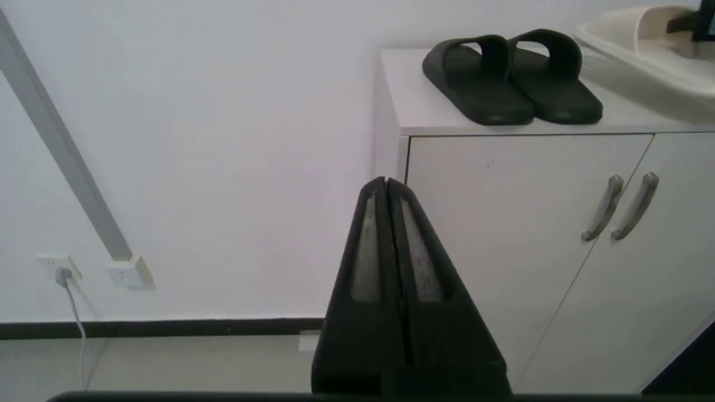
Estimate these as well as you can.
Query: What's the depth of pixel (646, 99) in this frame? Roughly is fine.
Result: Roughly 36 centimetres.
Query: What's the depth of pixel (22, 49) in this frame? Roughly is fine.
Result: Roughly 50 centimetres.
Query: What's the depth of pixel (340, 94) in this frame? Roughly is fine.
Result: Roughly 55 centimetres.
Query: What's the depth of pixel (96, 225) in this frame? Roughly is fine.
Result: Roughly 66 centimetres.
Query: What's the depth of pixel (53, 83) in this frame? Roughly is fine.
Result: Roughly 53 centimetres.
Query: What's the depth of pixel (293, 160) in this frame? Roughly is fine.
Result: Roughly 62 centimetres.
Query: From the camera, how far is pixel (280, 270)? Roughly is fine.
Result: Around 77 centimetres.
